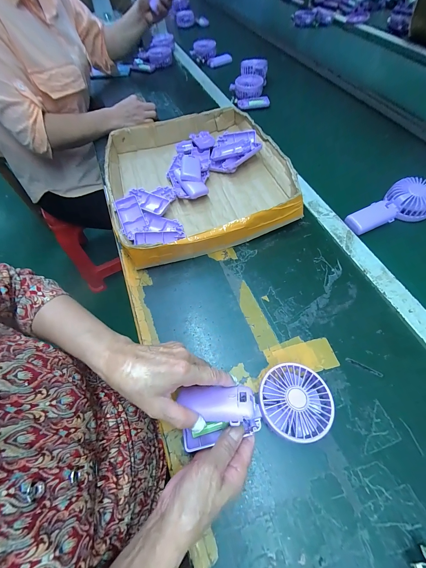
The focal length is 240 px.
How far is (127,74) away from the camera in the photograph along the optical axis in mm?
975

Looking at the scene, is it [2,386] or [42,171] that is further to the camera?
[42,171]

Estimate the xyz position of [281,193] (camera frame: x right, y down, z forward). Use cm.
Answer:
(14.7, -19.4, 50.6)

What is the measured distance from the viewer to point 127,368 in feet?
0.83

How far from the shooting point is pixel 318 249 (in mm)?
453

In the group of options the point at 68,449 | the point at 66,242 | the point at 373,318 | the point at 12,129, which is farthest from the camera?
the point at 66,242

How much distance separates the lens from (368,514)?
10.66 inches

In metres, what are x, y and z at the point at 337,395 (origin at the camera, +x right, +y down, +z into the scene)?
(0.172, 0.153, 0.331)

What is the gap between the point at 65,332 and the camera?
0.904 ft

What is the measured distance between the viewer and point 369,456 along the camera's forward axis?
0.30 metres

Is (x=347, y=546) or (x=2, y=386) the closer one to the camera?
(x=2, y=386)

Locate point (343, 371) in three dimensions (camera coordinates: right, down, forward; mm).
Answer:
(189, 125, 345)

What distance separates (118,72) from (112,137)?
0.62 metres

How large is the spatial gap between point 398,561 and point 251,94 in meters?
1.06

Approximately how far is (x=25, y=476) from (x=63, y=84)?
2.743 feet

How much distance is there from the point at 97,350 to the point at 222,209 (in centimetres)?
36.9

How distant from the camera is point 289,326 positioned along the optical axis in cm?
38.3

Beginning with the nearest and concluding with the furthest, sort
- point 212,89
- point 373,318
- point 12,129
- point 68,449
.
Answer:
point 68,449, point 373,318, point 12,129, point 212,89

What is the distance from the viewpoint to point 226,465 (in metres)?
0.26

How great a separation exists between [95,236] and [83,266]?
1.285 ft

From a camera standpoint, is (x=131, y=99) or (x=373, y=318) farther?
(x=131, y=99)

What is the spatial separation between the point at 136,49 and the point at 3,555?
1.36m

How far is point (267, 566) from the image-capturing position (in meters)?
0.25
